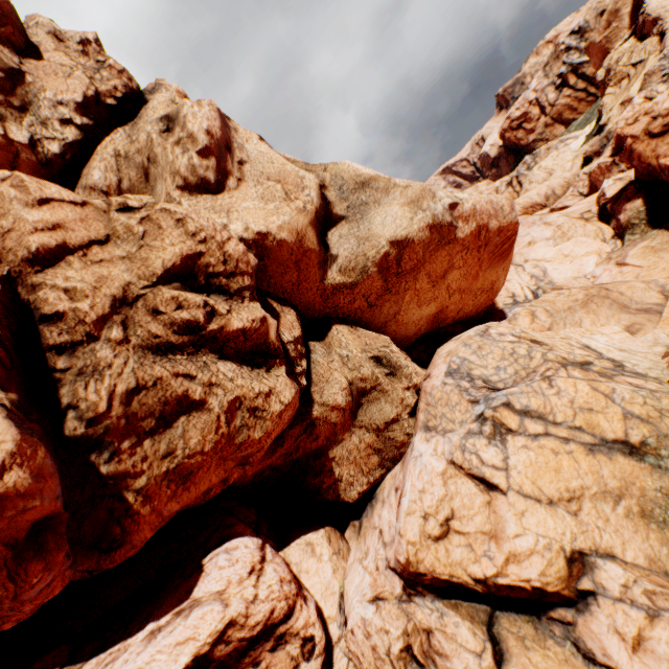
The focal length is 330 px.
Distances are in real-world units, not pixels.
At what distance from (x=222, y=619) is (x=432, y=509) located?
5.16 meters

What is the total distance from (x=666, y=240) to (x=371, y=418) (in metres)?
13.4

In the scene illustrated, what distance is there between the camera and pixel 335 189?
1012cm

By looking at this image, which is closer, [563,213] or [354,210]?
[354,210]

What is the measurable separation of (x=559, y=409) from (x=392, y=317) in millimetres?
5474

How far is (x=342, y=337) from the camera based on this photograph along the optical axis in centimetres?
1069

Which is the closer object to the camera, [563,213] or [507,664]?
[507,664]

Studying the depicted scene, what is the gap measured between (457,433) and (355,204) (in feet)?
23.2

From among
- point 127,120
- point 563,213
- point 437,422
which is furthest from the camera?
point 563,213

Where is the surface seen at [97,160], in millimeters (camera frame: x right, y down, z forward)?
(-7144, -5252, 10094)

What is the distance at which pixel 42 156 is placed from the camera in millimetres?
10227

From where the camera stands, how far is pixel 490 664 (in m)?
6.37

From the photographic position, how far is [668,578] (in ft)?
20.1

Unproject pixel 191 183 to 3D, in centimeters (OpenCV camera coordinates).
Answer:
(-370, -391, 866)

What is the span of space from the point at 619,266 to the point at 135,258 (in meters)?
16.9

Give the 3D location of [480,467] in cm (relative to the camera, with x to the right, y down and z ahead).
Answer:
(336, 307, 770)

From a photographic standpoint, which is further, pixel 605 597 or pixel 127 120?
pixel 127 120

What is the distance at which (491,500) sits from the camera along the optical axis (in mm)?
7324

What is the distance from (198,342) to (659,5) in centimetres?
3311

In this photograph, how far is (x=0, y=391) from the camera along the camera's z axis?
5.40 metres

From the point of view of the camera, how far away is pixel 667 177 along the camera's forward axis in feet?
42.8

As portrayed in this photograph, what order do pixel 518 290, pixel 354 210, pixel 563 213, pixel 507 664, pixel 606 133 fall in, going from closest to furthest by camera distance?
pixel 507 664, pixel 354 210, pixel 518 290, pixel 563 213, pixel 606 133

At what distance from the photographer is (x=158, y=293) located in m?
6.95
